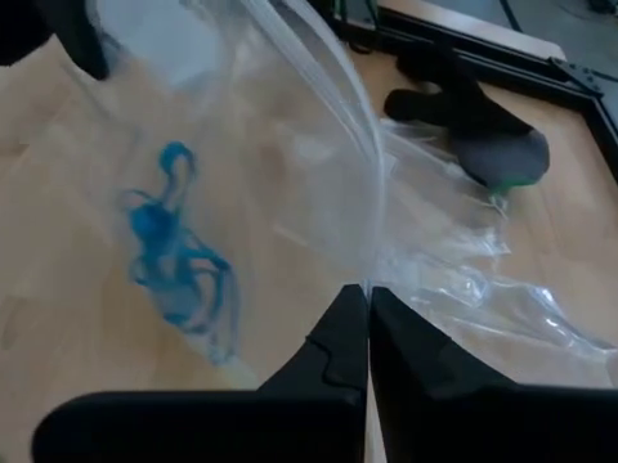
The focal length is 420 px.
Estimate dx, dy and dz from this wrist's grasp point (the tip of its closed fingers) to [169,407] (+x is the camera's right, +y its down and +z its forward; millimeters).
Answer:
(-26, -4, -72)

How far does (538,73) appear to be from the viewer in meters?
0.507

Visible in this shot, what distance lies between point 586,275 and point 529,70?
0.301 meters

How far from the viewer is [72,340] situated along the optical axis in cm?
21.7

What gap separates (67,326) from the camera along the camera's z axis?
0.221 metres

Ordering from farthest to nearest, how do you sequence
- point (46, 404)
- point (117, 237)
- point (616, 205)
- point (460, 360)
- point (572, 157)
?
point (572, 157)
point (616, 205)
point (117, 237)
point (46, 404)
point (460, 360)

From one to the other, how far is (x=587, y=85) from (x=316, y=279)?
46.1cm

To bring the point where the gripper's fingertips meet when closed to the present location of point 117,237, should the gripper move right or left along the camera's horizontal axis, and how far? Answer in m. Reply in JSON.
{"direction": "left", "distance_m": 0.131}

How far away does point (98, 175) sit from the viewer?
283mm

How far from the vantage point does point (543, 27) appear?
2.714 metres

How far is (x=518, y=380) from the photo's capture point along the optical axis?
26.2 cm

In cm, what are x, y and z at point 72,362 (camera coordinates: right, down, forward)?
(-11.8, 6.5, 21.1)

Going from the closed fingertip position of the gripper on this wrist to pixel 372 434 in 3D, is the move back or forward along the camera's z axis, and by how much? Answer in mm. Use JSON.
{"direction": "forward", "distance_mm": 114}

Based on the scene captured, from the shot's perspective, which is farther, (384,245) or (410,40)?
(410,40)

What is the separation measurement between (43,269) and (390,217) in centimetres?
23.0

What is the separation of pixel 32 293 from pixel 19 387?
5.0 centimetres

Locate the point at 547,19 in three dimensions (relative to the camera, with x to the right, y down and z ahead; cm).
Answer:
(164.5, -145.8, 281.5)

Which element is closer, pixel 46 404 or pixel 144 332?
pixel 46 404

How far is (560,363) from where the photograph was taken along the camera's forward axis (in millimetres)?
277

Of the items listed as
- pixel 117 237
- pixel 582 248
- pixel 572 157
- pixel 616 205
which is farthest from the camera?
pixel 572 157

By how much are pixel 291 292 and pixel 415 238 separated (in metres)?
0.110

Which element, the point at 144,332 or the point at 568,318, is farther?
the point at 568,318

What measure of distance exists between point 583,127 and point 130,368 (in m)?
0.534

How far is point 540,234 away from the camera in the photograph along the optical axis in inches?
13.84

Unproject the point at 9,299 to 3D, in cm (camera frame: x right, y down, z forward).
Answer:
(-15.7, 3.6, 22.3)

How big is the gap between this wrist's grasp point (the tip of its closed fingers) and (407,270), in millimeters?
194

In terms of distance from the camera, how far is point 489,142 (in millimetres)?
351
